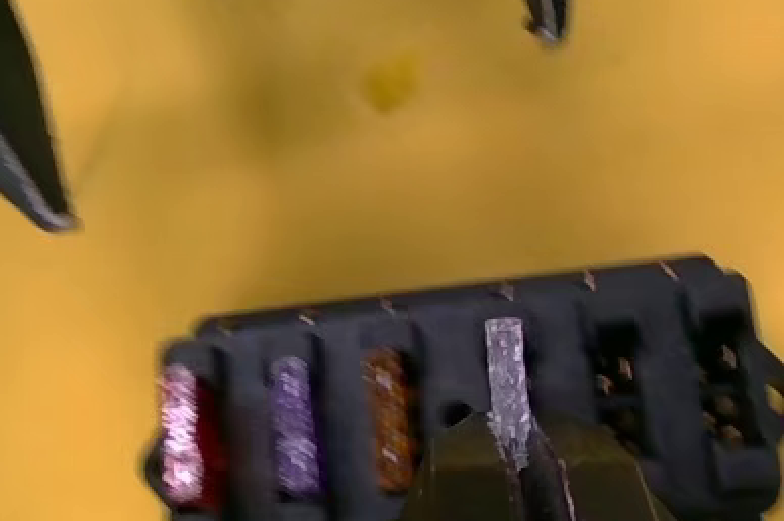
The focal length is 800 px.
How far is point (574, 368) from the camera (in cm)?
11.3
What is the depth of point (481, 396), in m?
0.113
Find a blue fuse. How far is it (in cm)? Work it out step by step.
Pixel: (289, 372)
Edges: (288, 357), (299, 498)
Span in the image = sqrt((299 - 288)^2 + (498 - 357)^2) = 141 px
Physical span ≈ 2.0 cm
Distance from the camera = focal length * physical span / span in the image = 800 * 2.0 / 141 = 11.3 cm
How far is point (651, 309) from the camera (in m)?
0.114
